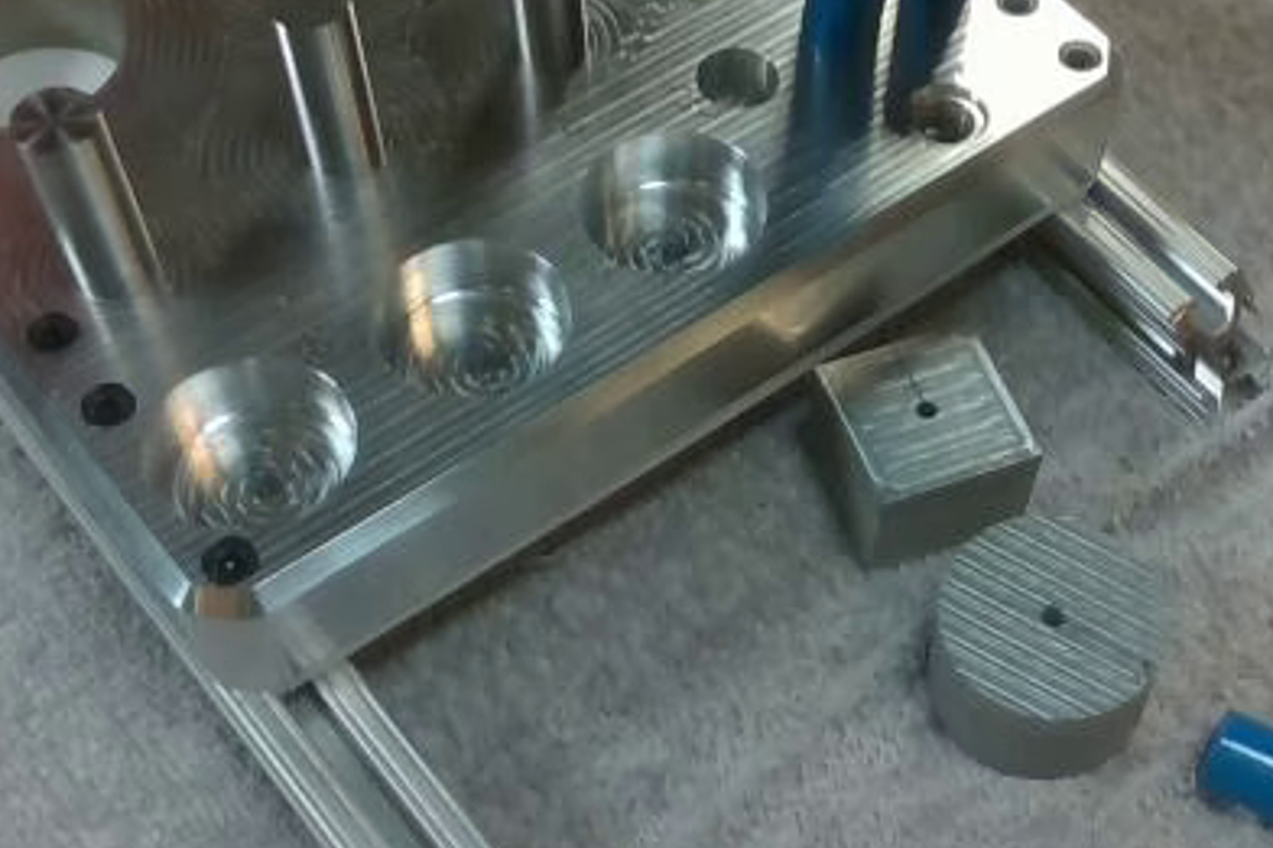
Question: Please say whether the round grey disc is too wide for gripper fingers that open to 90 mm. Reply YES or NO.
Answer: NO

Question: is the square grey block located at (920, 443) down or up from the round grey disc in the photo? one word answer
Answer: up

